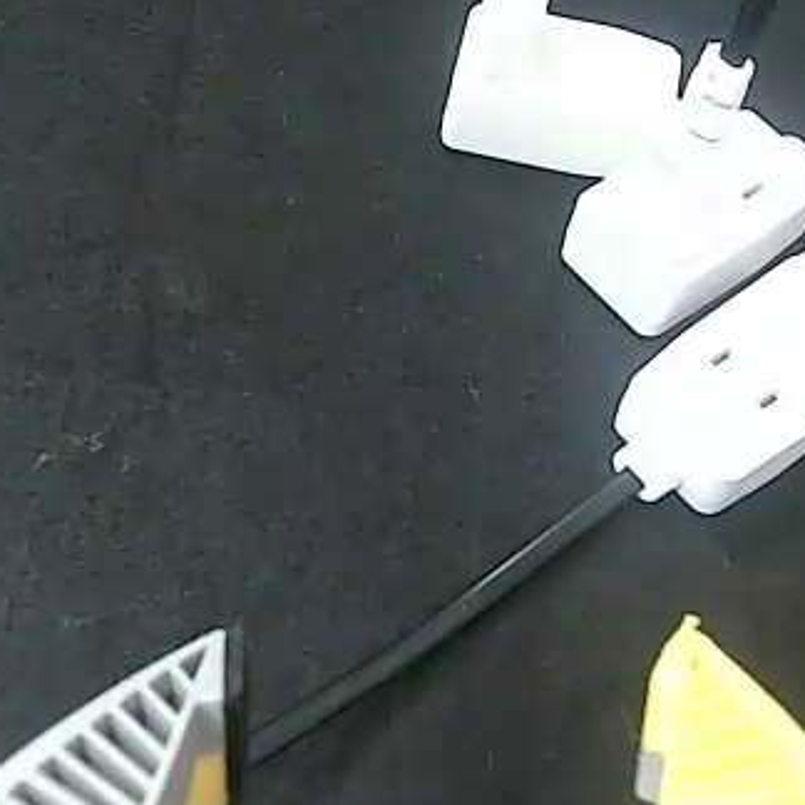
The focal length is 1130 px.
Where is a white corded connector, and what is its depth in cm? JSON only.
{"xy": [557, 93], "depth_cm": 23.9}
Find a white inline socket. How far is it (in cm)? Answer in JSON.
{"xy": [766, 373], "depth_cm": 20.5}
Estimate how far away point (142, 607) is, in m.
0.208
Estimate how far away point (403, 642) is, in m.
0.203
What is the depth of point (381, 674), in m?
0.200
